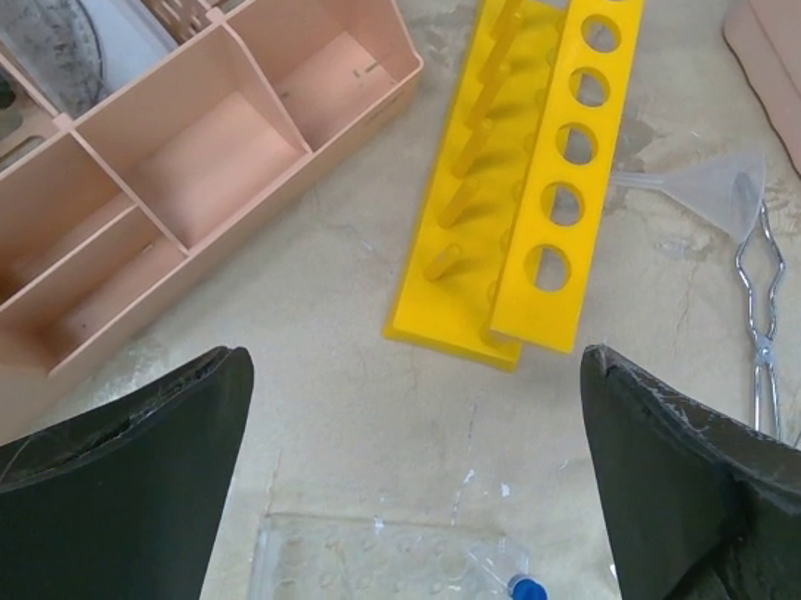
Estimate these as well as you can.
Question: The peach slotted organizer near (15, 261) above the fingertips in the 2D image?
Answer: yes

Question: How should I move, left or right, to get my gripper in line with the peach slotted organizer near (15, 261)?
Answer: left

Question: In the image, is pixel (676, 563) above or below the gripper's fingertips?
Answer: below

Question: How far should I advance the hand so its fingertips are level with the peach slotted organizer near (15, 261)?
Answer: 4.7 inches

